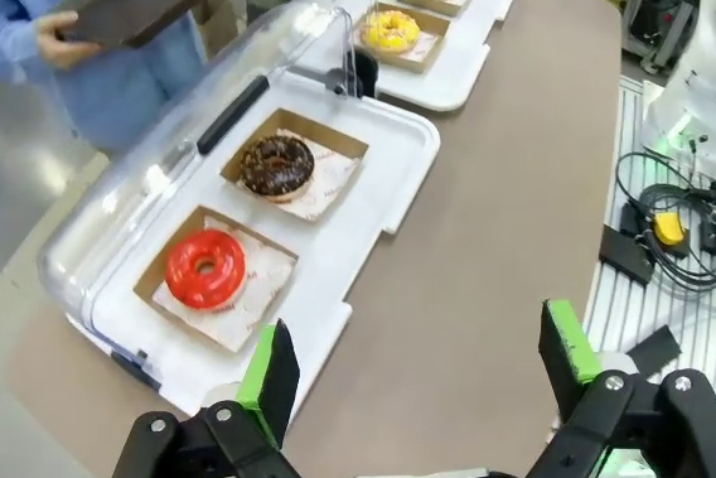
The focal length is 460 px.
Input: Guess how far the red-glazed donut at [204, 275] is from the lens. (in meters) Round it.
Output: 0.45 m
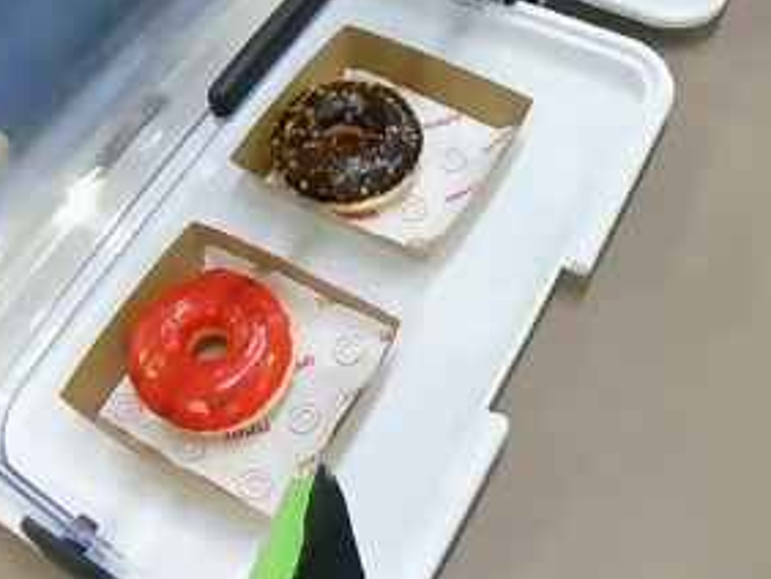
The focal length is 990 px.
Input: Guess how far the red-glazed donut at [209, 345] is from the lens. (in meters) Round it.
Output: 0.51 m
